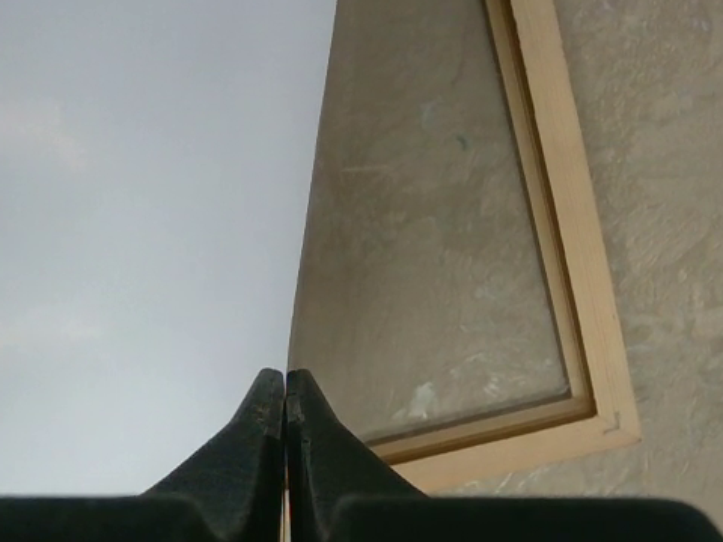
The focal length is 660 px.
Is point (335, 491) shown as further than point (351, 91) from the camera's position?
No

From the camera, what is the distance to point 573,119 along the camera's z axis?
253 millimetres

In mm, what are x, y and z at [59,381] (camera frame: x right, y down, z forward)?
(-133, 48, 272)

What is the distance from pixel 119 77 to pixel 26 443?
0.164 m

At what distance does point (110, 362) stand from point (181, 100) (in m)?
0.114

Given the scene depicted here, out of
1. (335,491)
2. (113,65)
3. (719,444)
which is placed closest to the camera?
(335,491)

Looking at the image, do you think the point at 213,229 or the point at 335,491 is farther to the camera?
the point at 213,229

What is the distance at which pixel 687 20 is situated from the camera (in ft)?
0.882

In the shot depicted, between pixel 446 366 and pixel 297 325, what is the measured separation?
65mm

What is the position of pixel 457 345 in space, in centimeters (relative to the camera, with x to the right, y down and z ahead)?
(3.9, 3.2, 27.8)

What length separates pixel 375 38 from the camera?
0.867ft

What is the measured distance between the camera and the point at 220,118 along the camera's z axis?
0.265 metres

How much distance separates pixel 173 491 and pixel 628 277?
24.1 cm

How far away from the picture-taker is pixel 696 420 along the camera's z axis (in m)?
0.286

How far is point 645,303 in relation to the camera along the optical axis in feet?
0.917

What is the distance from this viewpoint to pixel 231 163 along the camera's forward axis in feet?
0.875

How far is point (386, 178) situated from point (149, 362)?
0.414 feet

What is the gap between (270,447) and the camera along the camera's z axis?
9.4 centimetres

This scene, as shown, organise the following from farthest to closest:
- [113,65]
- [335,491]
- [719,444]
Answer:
[719,444], [113,65], [335,491]

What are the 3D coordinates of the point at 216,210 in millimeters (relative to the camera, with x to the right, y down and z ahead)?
(-61, -25, 268)

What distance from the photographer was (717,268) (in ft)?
0.917

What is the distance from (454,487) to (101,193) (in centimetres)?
19.3

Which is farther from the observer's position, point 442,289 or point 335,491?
point 442,289
